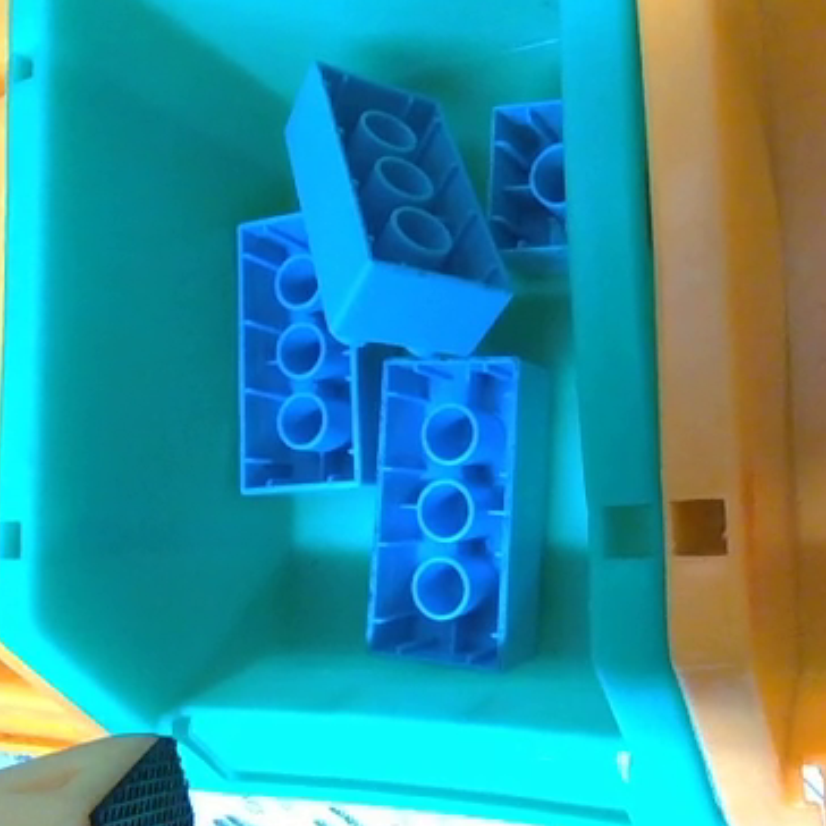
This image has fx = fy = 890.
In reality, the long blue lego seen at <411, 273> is 3.6 cm wide.
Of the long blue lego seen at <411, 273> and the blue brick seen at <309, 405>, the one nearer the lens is the long blue lego.
